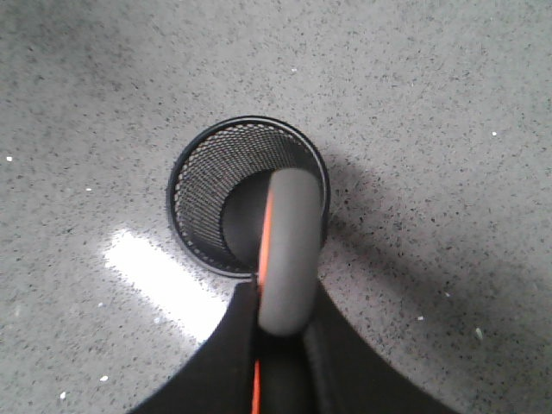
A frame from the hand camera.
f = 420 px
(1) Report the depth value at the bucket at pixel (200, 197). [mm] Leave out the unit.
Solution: 272
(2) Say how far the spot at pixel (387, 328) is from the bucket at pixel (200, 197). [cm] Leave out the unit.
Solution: 15
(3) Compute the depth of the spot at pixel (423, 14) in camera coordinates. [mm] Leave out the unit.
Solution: 343
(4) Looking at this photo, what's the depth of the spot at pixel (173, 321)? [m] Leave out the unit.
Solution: 0.31
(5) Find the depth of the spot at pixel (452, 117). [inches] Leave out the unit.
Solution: 13
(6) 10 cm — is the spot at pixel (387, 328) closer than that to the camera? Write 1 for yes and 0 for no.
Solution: 0
